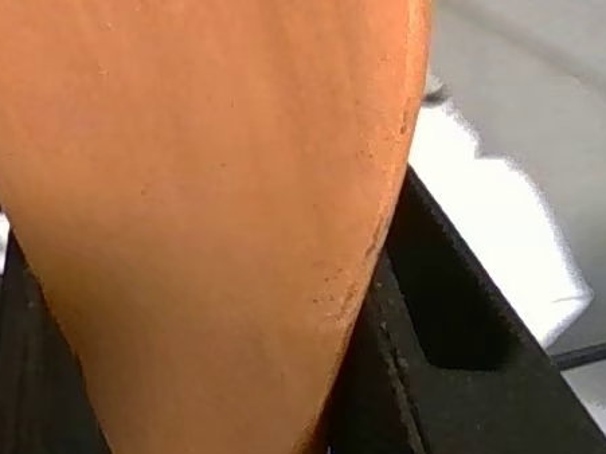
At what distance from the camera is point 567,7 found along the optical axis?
87.6 centimetres

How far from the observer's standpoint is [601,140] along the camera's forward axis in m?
0.87

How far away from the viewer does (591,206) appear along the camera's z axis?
0.86 m

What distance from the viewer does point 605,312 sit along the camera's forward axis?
84.6 centimetres
